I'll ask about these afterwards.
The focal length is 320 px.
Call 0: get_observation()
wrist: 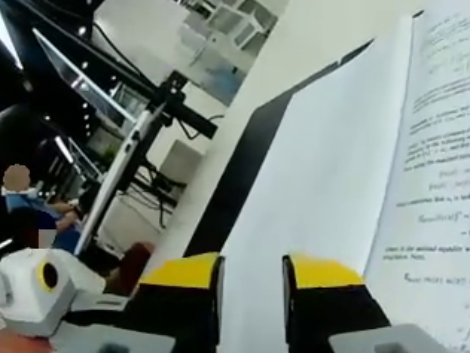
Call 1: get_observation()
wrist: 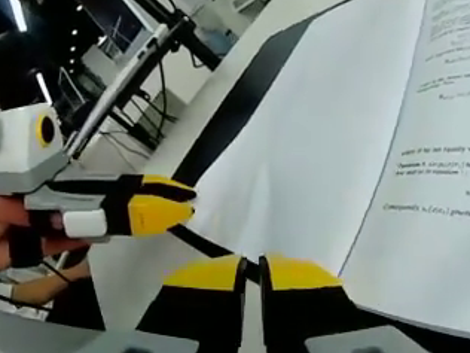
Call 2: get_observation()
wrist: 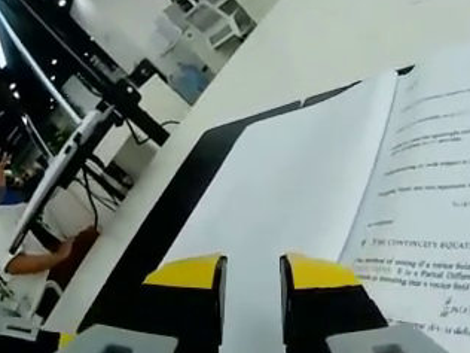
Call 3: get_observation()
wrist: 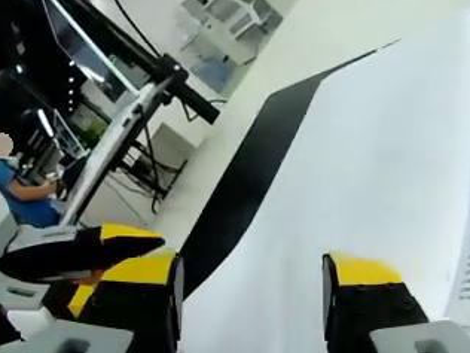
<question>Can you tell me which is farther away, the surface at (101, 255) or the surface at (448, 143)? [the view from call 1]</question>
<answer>the surface at (101, 255)</answer>
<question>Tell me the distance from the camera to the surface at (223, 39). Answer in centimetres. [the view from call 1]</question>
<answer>379.4 centimeters</answer>
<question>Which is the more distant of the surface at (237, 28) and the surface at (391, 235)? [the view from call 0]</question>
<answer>the surface at (237, 28)</answer>
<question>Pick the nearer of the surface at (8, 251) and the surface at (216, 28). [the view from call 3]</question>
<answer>the surface at (8, 251)</answer>
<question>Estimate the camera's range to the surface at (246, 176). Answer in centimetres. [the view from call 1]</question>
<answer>24.8 centimeters</answer>
